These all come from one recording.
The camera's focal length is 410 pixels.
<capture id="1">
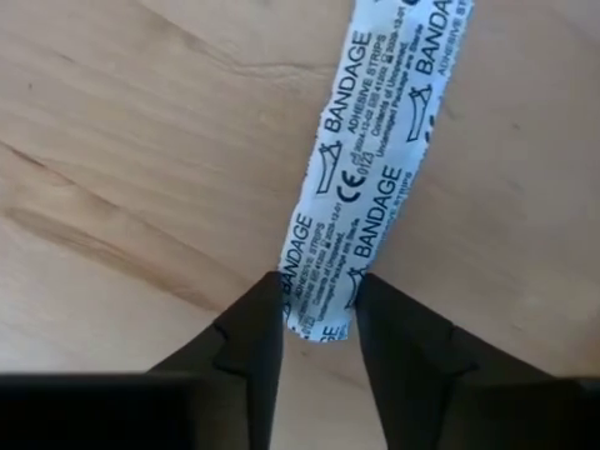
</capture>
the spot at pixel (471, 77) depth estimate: 9.2 centimetres.
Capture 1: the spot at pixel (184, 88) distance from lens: 9.2 centimetres.
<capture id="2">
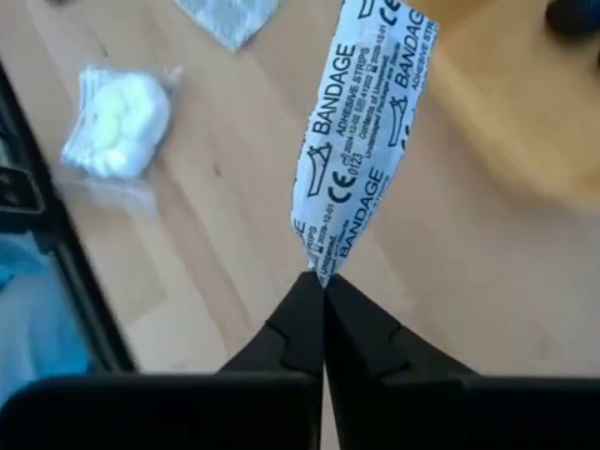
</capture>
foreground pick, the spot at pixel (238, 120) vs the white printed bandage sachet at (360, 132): The white printed bandage sachet at (360, 132).
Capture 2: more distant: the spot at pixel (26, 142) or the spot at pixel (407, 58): The spot at pixel (26, 142).
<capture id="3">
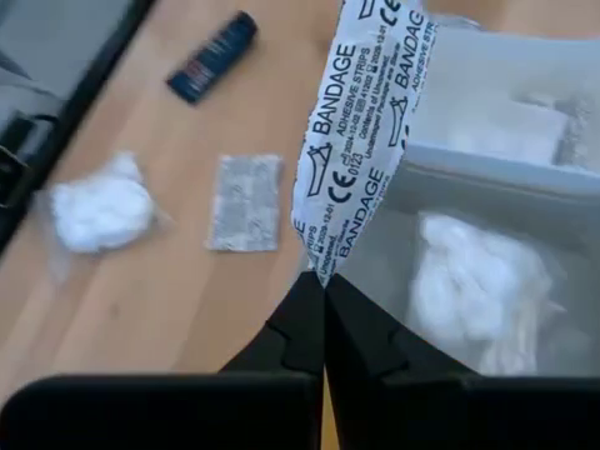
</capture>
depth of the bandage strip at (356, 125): 9.7 centimetres.
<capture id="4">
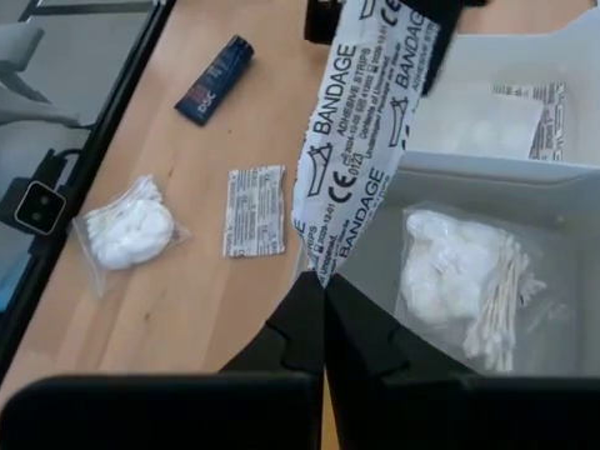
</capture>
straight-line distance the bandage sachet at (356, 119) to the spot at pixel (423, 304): 19.2 centimetres.
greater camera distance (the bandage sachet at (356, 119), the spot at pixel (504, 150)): The spot at pixel (504, 150).
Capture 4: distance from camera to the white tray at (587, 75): 32.6 centimetres.
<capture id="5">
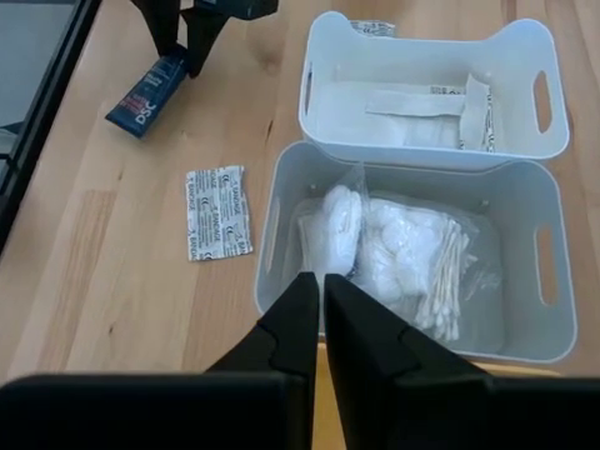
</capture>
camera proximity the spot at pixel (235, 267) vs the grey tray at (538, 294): The grey tray at (538, 294).
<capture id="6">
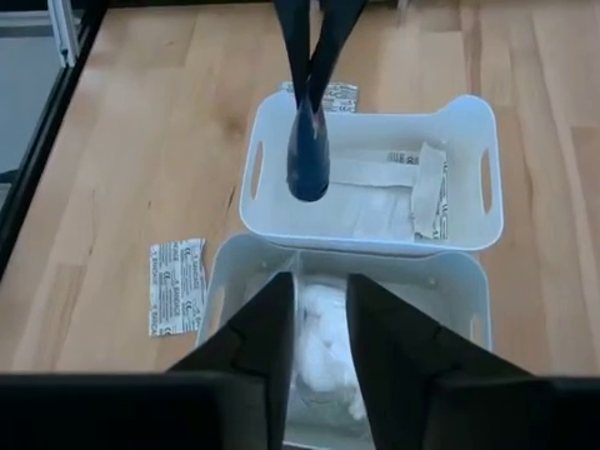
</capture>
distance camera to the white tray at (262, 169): 37.5 centimetres.
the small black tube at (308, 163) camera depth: 23.9 centimetres.
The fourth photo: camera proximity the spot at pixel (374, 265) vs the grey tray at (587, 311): The grey tray at (587, 311).
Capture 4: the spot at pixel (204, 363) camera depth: 32.8 centimetres.
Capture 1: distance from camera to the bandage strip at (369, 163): 9.1 centimetres.
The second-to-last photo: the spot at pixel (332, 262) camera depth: 28.0 centimetres.
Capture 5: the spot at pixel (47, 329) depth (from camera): 33.1 centimetres.
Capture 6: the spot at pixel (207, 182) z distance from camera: 42.6 centimetres.
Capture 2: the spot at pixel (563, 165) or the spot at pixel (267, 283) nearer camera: The spot at pixel (563, 165).
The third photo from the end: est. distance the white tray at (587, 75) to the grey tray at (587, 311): 18.9 centimetres.
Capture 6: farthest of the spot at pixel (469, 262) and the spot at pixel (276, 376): The spot at pixel (469, 262).
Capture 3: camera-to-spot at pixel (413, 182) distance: 28.0 centimetres.
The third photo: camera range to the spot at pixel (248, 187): 34.4 centimetres.
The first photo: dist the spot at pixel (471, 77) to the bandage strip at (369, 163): 3.1 centimetres.
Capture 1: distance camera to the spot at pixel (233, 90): 9.2 centimetres.
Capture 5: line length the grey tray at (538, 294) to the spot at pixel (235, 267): 22.9 centimetres.
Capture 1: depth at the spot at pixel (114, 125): 9.3 centimetres.
